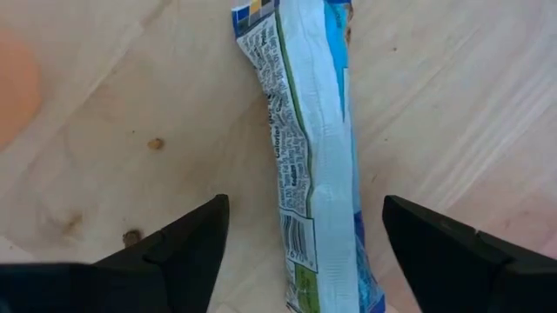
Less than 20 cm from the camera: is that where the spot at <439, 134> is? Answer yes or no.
yes
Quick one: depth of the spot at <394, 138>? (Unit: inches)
Estimated at 4.7 in.
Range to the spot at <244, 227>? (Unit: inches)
Looks like 4.7 in.
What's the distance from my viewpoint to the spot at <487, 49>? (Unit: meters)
Estimated at 0.117 m.
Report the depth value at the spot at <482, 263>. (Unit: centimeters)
Somewhere near 6.1 cm.
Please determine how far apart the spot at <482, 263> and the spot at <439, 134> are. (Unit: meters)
Close to 0.072 m.
